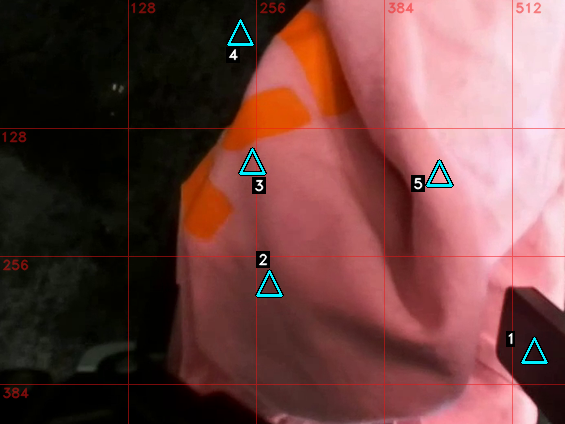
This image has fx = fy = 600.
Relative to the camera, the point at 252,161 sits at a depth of 0.159 meters.
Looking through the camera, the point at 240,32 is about 0.217 meters away.
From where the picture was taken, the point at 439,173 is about 0.142 meters away.
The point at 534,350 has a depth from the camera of 0.148 meters.
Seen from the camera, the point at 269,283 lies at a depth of 0.154 meters.
